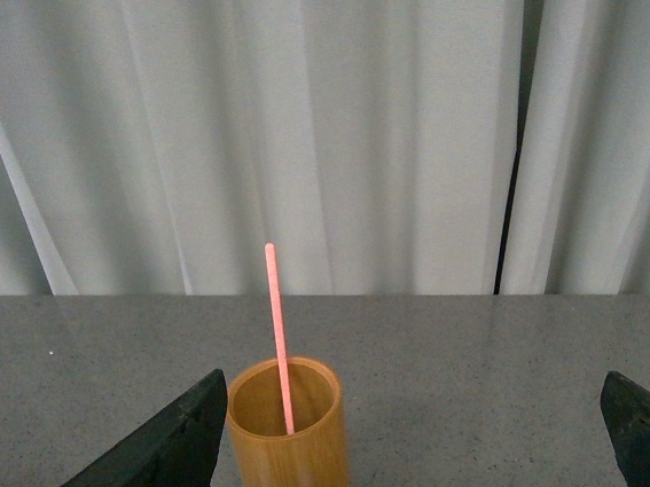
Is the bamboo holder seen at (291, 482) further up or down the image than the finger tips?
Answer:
down
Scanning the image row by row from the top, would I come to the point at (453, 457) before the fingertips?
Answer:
no
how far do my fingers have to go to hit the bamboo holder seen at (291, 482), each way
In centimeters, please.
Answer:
5.6 centimeters to the left, 18.6 centimeters down and 11.0 centimeters forward
